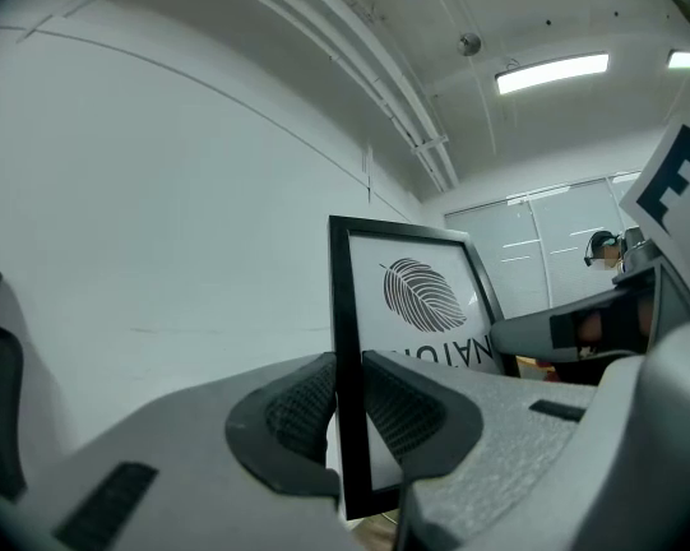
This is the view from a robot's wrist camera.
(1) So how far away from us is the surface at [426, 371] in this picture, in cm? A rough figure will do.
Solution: 8 cm
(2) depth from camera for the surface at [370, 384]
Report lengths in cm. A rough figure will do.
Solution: 10 cm
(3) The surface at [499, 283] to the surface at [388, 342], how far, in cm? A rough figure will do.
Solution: 254 cm
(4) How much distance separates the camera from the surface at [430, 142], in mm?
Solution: 1567 mm
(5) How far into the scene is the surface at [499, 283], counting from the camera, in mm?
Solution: 1935 mm
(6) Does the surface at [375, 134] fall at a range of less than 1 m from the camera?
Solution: no
